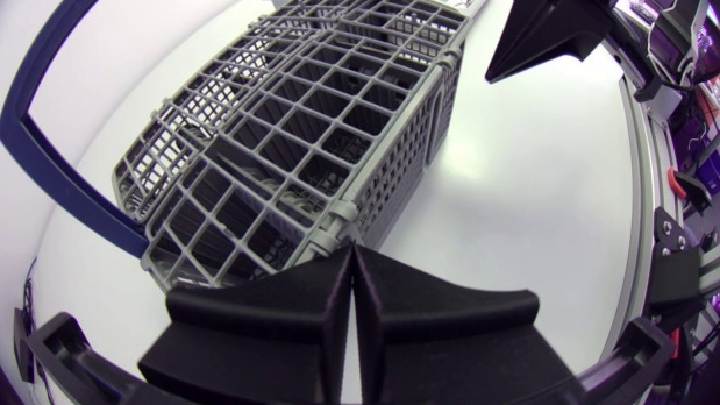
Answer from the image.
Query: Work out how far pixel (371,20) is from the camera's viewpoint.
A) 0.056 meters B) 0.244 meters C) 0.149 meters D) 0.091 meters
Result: C
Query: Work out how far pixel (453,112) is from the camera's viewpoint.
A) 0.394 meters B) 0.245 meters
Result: B
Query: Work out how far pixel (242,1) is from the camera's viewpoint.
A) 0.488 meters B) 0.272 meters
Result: A
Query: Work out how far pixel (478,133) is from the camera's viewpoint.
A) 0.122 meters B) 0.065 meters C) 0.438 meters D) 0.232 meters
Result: D
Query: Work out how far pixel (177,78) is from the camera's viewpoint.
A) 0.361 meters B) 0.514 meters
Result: A
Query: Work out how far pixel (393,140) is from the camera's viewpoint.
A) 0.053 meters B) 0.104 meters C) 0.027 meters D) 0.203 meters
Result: B
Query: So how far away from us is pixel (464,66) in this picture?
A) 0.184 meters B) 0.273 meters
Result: B
